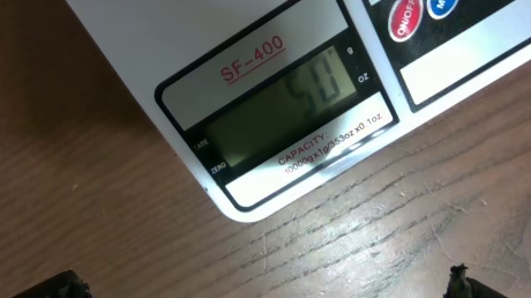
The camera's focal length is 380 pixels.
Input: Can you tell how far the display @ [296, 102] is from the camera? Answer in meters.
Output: 0.130 m
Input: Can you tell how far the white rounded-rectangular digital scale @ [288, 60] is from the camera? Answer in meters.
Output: 0.124 m
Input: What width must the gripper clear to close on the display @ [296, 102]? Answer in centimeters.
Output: 1.8 cm
